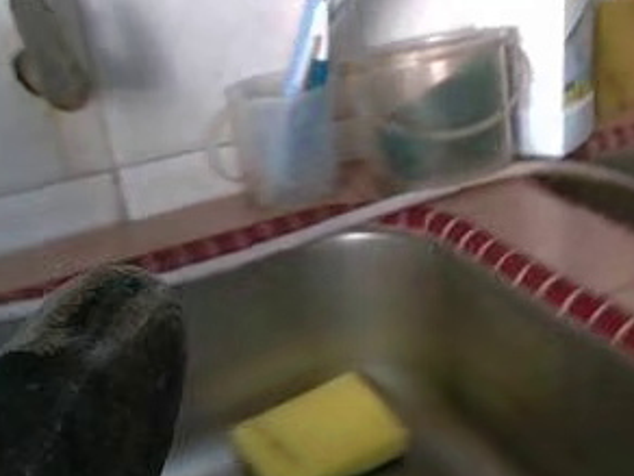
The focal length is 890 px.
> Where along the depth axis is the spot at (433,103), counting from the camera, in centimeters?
approximately 53.2 cm
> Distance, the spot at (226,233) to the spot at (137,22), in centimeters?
approximately 14.3 cm
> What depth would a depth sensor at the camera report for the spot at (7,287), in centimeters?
approximately 51.7 cm
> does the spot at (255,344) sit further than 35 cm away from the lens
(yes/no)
yes
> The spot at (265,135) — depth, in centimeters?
approximately 55.4 cm
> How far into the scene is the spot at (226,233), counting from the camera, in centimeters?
approximately 55.4 cm
